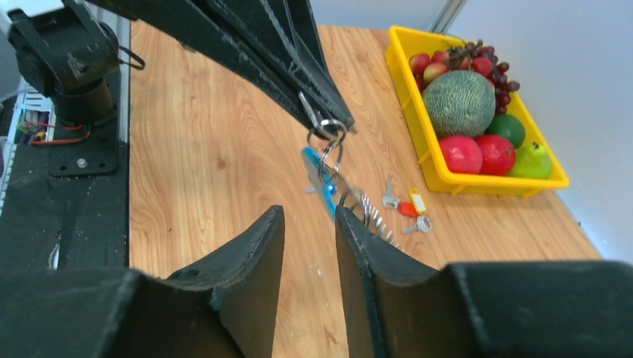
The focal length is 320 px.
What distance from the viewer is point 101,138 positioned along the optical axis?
413mm

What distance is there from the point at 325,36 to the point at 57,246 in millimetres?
589

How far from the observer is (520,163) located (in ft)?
1.713

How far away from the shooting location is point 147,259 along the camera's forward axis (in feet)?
1.175

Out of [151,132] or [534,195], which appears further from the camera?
[534,195]

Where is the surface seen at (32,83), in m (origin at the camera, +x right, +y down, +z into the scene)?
(-0.301, -0.101, 0.339)

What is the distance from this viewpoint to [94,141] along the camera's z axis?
0.408m

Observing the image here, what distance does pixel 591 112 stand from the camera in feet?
1.815

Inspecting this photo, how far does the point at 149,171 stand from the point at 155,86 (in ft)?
0.515

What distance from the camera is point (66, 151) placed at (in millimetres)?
392

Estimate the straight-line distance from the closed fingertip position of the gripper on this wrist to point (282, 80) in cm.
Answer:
6.1

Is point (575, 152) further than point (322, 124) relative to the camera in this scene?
Yes

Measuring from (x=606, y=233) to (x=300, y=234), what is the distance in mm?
538

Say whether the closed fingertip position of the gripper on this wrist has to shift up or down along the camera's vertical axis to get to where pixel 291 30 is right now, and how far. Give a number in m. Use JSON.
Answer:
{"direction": "up", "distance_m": 0.080}

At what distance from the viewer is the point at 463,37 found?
79.5 cm

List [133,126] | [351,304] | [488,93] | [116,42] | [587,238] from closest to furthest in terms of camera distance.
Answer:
[351,304] → [116,42] → [133,126] → [488,93] → [587,238]

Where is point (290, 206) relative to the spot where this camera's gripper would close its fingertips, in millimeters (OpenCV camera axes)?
(-25, 23, 291)

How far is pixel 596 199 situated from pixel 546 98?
0.208 metres

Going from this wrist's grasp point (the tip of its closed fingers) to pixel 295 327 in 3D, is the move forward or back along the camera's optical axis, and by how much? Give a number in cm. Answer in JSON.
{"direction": "forward", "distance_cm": 21.0}

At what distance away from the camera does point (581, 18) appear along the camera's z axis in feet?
1.831

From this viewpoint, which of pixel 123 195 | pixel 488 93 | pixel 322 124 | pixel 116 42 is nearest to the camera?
pixel 322 124

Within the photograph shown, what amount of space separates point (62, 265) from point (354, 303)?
1.195ft

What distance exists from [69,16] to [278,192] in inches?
11.73

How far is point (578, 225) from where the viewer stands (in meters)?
0.563

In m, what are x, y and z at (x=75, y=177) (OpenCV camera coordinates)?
(-0.287, 0.001, 0.382)

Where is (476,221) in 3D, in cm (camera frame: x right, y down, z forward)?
(26.2, 7.2, 51.1)

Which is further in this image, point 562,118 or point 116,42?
point 562,118
